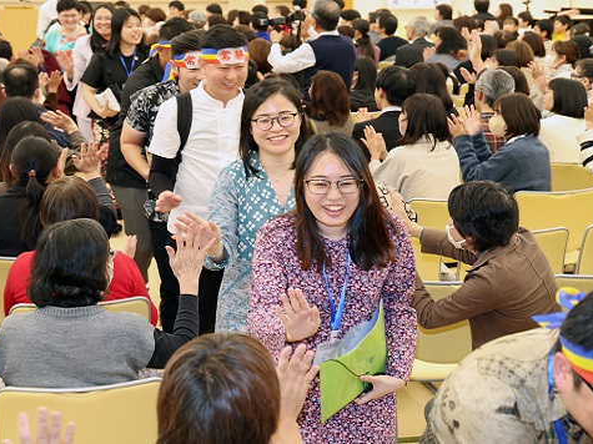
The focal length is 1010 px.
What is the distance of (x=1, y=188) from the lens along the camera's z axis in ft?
15.8

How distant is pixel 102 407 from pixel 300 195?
2.46 ft

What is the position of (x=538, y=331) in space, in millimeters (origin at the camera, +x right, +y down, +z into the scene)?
(499, 225, 2057)

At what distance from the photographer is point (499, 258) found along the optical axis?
316cm

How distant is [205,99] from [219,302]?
1.03 m

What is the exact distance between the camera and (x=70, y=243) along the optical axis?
2927mm

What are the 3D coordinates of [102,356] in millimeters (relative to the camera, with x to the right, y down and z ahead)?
(-534, 370, 2796)

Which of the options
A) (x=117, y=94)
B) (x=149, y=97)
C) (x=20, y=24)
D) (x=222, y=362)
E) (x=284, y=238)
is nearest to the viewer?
(x=222, y=362)

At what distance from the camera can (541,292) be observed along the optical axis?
3.14 m

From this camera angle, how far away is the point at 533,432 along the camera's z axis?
1.90 meters

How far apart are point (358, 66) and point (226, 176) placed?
5094 mm

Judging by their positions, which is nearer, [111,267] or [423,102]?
[111,267]

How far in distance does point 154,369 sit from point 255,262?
0.81 m

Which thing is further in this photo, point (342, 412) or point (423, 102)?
point (423, 102)

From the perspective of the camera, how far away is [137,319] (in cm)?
285

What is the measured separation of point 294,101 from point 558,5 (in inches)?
630

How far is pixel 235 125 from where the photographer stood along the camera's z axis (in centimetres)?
389

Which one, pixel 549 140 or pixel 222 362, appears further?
pixel 549 140

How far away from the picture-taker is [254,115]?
126 inches

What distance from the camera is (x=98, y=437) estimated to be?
2661 millimetres

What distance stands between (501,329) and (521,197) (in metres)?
1.72

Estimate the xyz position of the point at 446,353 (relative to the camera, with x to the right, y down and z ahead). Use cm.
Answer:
(56, 49, 375)

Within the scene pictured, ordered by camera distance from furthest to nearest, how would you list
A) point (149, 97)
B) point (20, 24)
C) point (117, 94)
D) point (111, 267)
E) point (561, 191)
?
1. point (20, 24)
2. point (117, 94)
3. point (561, 191)
4. point (149, 97)
5. point (111, 267)
